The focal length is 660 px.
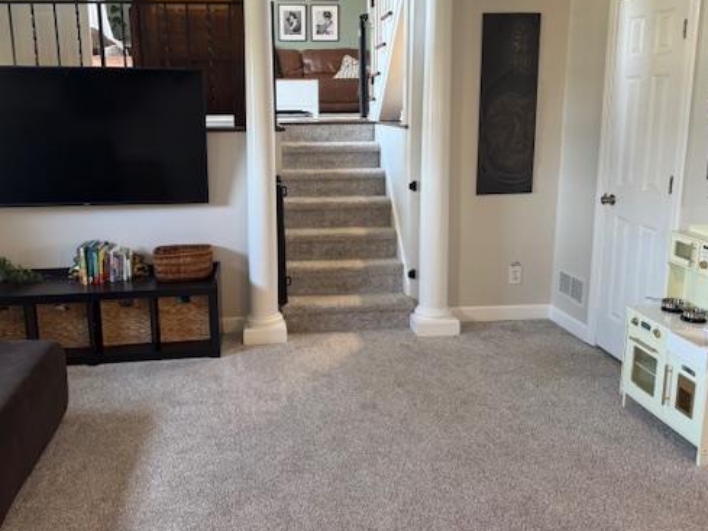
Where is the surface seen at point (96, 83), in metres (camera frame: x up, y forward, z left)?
(1.05, 3.69, 1.49)

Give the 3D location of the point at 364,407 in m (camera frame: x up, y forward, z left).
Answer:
(-0.69, 3.27, -0.05)

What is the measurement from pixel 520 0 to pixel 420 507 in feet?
10.3

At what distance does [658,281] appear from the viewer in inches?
138

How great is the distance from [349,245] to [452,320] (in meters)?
0.91

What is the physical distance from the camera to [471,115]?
4241 millimetres

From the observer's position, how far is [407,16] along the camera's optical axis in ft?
13.9

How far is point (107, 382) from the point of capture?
11.6 feet

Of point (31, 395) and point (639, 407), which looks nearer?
point (31, 395)

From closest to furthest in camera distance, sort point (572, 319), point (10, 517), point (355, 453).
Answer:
point (10, 517) < point (355, 453) < point (572, 319)

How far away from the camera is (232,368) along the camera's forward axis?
12.3 ft

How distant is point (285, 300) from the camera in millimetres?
4317

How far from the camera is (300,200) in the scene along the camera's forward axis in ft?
15.6

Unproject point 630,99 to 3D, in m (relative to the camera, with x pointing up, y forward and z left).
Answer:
(0.91, 3.61, -1.50)

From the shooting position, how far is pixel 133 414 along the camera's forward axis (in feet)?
10.4

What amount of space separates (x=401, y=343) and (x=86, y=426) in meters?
1.91

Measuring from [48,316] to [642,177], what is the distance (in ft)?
11.1

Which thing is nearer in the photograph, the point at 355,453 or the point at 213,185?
the point at 355,453

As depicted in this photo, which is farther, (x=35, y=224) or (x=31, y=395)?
(x=35, y=224)

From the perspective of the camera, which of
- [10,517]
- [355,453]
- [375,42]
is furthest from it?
[375,42]

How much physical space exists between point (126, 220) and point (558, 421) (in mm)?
2738

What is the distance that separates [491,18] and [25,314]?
10.9 feet

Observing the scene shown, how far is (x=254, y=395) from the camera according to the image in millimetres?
3385
